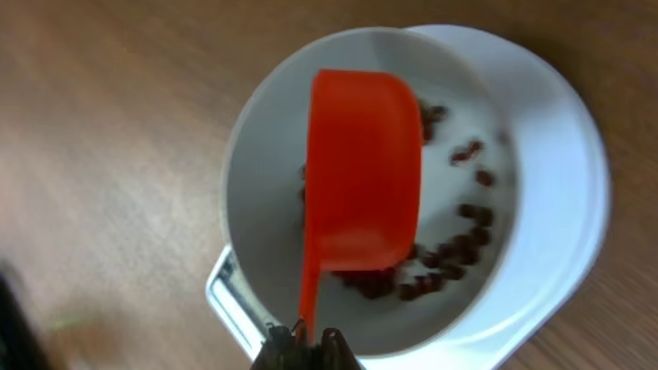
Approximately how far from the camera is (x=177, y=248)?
12.99 inches

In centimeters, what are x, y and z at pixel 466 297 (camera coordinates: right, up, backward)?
(4.7, -3.9, -15.3)

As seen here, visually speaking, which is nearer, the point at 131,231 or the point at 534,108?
the point at 534,108

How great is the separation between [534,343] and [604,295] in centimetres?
3.6

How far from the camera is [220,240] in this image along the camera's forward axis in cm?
30.9

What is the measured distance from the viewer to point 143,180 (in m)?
0.357

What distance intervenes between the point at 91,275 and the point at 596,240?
0.384 metres

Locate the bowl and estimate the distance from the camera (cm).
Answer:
(256, 148), 19.6 cm

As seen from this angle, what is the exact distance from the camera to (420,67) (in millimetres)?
170

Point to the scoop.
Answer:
(361, 169)

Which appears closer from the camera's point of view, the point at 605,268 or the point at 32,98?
the point at 605,268

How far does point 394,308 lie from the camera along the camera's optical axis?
188 mm

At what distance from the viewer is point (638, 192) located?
0.188m

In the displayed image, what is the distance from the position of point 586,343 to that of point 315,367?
0.165 metres

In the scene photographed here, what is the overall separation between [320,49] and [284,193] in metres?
0.069

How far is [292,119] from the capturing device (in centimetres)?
19.8

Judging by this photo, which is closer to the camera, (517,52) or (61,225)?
(517,52)

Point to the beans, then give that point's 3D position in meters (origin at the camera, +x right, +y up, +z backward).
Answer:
(454, 250), at (0.051, -0.027, -0.182)

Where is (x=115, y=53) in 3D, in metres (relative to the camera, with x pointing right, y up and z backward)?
(-0.193, 0.119, -0.392)

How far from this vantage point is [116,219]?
0.372m
